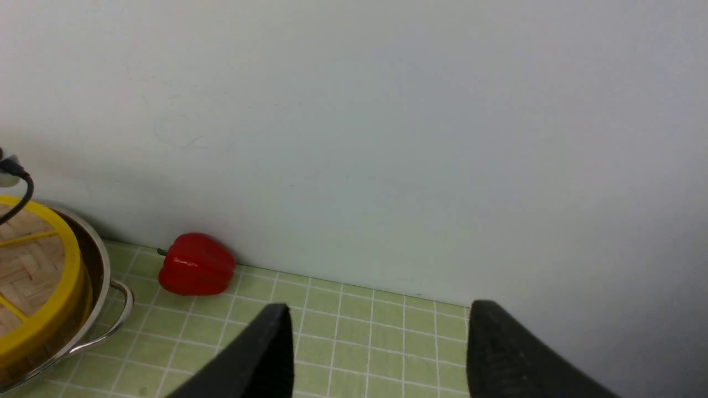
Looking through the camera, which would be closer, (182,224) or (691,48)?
(691,48)

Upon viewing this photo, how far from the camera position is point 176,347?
615 mm

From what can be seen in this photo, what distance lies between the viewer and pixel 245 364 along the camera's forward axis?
0.287 feet

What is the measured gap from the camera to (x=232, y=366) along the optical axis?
8.7cm

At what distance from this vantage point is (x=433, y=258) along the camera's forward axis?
27.01 inches

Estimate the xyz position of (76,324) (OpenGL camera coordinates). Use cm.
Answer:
(-31.1, -12.5, -54.3)

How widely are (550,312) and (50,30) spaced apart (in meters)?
0.72

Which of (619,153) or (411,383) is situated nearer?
(619,153)

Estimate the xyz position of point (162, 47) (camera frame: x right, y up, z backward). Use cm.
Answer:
(-20.0, 15.8, -49.7)

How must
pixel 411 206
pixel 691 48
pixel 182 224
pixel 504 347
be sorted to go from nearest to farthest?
pixel 504 347
pixel 691 48
pixel 411 206
pixel 182 224

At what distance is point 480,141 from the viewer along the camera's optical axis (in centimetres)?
54.1

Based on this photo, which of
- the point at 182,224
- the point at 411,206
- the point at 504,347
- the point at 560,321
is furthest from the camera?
the point at 560,321

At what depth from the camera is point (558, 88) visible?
1.605 ft

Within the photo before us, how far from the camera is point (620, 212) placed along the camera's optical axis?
598 millimetres

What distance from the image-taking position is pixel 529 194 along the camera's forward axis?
58.9cm

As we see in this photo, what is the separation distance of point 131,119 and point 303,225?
238 mm

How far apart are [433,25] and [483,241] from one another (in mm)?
303

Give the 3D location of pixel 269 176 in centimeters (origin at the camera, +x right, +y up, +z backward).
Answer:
(-11.5, 3.9, -60.5)

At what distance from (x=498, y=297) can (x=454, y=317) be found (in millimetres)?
70

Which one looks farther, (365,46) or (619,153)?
(619,153)

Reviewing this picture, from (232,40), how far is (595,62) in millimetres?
342

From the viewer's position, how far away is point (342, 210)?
63.5cm

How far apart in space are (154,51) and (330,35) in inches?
7.04
